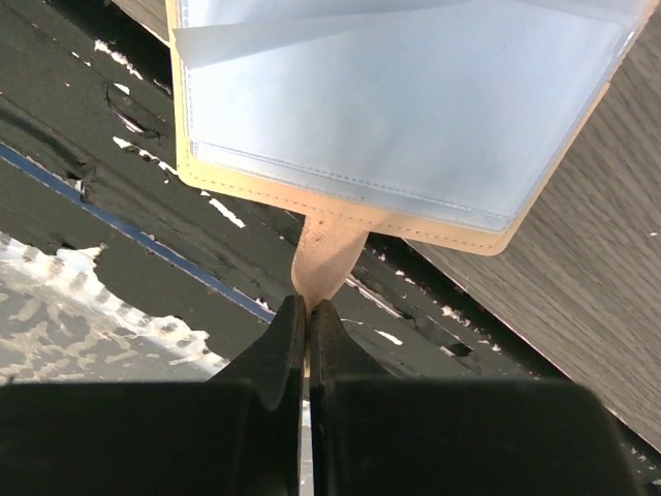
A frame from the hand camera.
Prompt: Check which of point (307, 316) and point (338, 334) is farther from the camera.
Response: point (307, 316)

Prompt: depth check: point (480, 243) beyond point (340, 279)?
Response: no

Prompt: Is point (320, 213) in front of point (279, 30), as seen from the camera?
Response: no

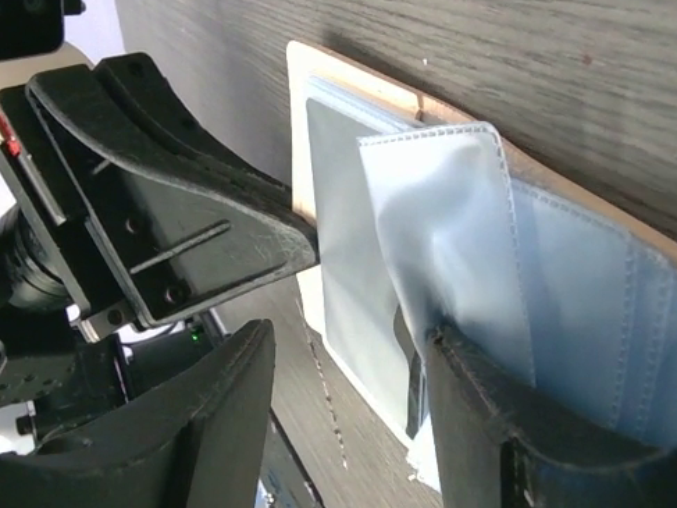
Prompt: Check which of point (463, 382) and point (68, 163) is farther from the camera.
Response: point (68, 163)

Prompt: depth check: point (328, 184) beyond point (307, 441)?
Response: no

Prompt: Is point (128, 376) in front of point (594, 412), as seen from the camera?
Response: no

